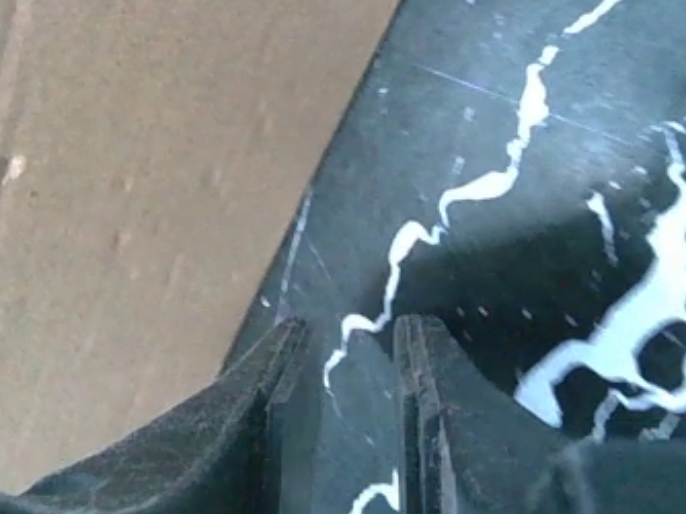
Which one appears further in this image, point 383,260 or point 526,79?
point 383,260

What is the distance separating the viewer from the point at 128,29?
118mm

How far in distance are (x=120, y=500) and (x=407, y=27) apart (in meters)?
0.10

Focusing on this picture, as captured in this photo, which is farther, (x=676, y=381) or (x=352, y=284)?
(x=352, y=284)

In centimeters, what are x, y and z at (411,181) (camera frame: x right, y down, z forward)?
(1.3, -1.4, 15.0)

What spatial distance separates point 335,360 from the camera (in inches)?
6.72

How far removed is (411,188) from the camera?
0.493 feet

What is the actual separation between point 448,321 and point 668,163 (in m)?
0.05

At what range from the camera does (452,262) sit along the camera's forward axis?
14.9 centimetres

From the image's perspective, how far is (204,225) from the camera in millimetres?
154

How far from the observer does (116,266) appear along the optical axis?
0.15m

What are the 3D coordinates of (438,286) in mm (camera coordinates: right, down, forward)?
(18, 6, 152)

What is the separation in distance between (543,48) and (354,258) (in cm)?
5.6

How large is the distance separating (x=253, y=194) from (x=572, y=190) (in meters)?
0.06

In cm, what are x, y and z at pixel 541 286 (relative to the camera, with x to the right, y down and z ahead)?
(3.5, 0.5, 13.9)

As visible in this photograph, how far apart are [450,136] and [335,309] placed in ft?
0.15

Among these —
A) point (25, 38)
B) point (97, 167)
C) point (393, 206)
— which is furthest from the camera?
point (393, 206)

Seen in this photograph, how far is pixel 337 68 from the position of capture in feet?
0.48

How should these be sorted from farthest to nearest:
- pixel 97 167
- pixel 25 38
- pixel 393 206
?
pixel 393 206
pixel 97 167
pixel 25 38

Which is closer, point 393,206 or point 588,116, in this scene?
point 588,116

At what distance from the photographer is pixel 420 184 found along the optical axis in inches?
5.85

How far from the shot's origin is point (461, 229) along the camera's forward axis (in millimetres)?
146
